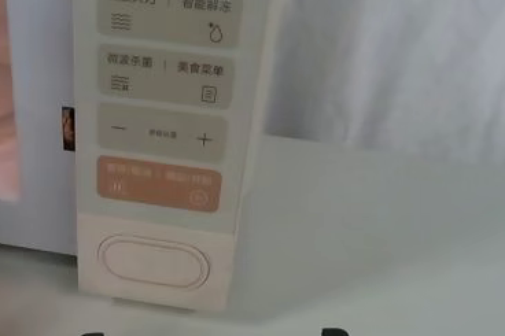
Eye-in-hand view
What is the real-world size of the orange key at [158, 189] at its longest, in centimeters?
5.8 centimeters

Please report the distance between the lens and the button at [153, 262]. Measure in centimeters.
27.8 centimeters

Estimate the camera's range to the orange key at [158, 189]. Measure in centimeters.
25.6 centimeters

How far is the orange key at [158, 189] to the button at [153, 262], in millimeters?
44 millimeters

